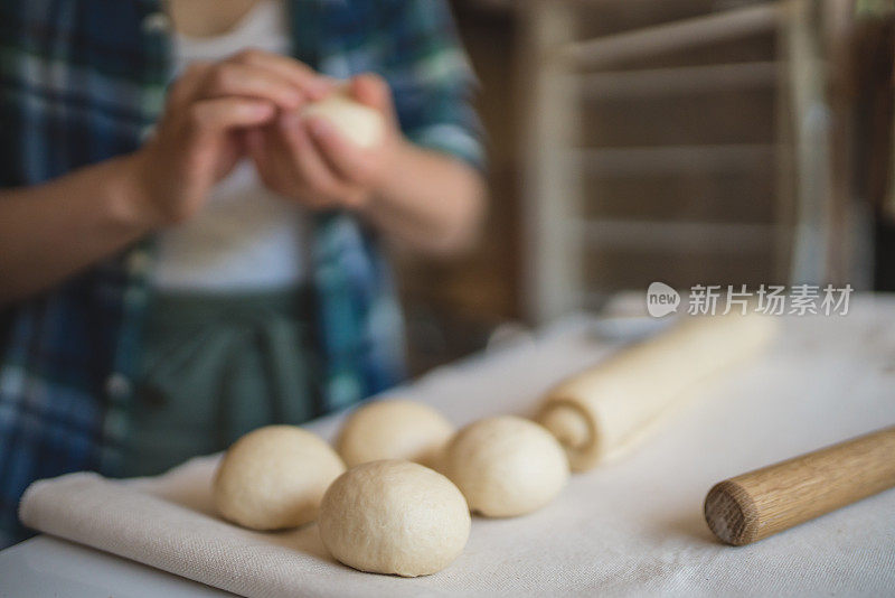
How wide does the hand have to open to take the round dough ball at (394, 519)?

Just about 73 millimeters.

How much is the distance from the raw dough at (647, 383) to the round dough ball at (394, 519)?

They're about 232 millimeters apart.

